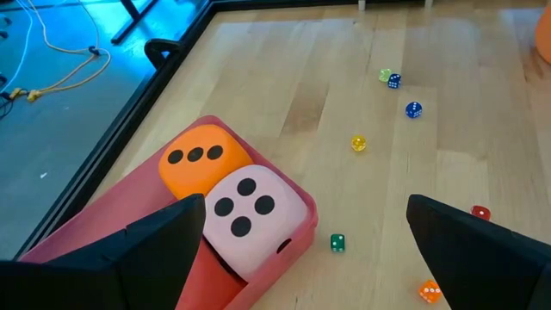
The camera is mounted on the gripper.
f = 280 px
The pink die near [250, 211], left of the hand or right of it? Left
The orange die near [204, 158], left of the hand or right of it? Left
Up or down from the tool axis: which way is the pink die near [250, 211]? Down
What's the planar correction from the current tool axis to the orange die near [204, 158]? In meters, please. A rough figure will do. Left by 0.09 meters, then down by 0.04 meters
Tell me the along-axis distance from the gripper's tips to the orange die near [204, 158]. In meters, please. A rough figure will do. 0.17 meters
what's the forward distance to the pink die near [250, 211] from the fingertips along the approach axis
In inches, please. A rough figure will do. 4 inches
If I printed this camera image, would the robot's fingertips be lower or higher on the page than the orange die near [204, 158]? Lower
